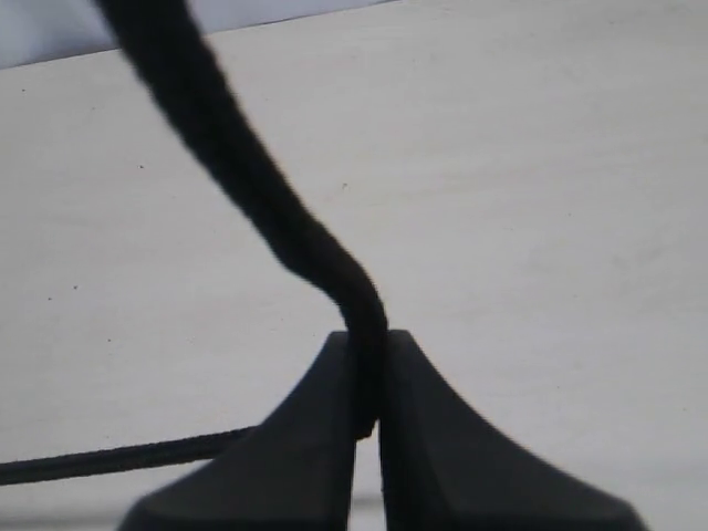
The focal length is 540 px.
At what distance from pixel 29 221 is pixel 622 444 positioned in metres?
0.381

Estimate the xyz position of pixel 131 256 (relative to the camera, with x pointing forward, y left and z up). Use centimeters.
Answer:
(34.7, 14.1, -0.8)

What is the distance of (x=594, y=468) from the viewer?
243mm

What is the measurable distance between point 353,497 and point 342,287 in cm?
19.1

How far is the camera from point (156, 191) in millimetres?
370

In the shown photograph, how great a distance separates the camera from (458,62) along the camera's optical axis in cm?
37.8

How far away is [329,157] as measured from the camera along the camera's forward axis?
35.8cm

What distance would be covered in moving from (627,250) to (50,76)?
44.8 centimetres

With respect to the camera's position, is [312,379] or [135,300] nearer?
[312,379]

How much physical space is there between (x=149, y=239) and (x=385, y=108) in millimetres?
177

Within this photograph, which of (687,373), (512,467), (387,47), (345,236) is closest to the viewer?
(512,467)

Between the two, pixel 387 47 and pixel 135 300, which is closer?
pixel 135 300

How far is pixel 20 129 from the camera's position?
0.427 metres

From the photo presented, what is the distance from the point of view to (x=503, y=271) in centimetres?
29.6

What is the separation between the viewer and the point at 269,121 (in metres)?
0.383

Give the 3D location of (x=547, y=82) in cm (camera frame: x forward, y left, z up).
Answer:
(35.5, -12.6, 10.4)

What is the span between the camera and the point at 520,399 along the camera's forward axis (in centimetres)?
26.2
